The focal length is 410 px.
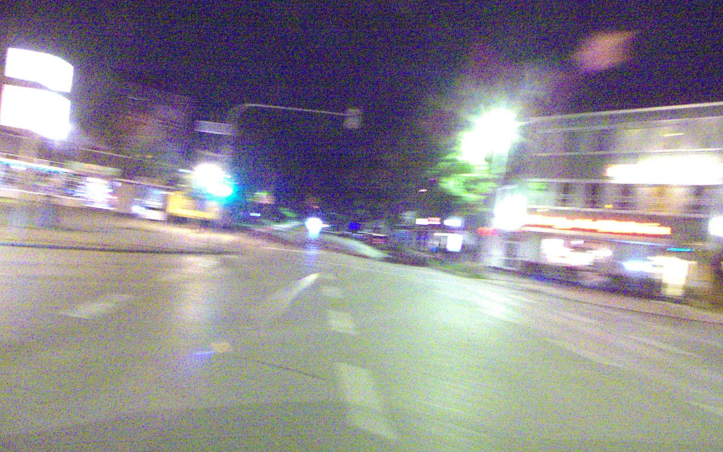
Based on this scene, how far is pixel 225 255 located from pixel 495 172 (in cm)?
1750

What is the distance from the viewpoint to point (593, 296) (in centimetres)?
2053

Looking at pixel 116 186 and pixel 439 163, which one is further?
pixel 116 186

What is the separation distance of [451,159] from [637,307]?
1207 cm

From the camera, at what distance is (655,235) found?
876 inches

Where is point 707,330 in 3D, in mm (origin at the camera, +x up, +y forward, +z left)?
(-3543, 14370, -12231)

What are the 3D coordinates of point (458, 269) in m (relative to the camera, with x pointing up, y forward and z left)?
(-2.55, 24.92, -5.91)

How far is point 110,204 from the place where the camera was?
34.3 m

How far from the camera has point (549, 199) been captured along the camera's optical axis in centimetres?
2595

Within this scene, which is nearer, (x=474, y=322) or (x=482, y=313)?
(x=474, y=322)

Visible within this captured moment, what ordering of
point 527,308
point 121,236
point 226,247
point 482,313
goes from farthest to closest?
point 226,247, point 121,236, point 527,308, point 482,313

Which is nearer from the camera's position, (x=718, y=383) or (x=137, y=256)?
(x=718, y=383)

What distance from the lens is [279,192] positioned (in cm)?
5149

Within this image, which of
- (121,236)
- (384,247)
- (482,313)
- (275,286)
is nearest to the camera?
(275,286)

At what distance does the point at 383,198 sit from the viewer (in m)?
43.4

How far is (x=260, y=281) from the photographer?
1018 centimetres

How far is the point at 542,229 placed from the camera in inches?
1019

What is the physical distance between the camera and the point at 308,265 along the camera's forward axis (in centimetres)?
1543

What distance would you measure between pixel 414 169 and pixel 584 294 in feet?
42.7

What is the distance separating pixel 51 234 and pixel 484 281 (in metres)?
18.6

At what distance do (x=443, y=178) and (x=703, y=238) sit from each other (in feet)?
44.1

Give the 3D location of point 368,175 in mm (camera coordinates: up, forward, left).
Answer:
(4898, 41411, -691)

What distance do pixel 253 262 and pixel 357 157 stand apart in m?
32.1
